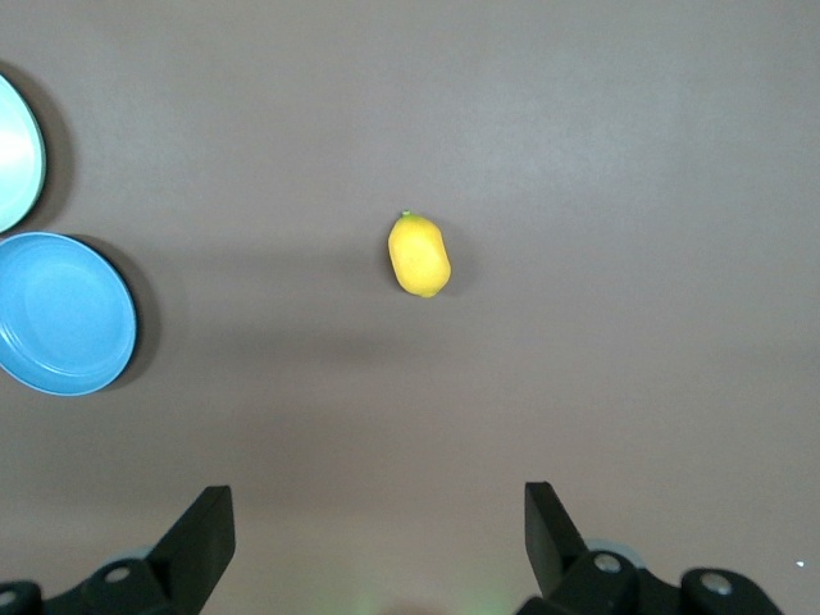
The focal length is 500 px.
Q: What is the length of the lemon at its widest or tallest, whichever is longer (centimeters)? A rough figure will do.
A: 9
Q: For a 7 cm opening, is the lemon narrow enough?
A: yes
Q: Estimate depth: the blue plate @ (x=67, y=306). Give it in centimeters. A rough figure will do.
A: 59
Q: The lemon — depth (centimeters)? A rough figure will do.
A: 49
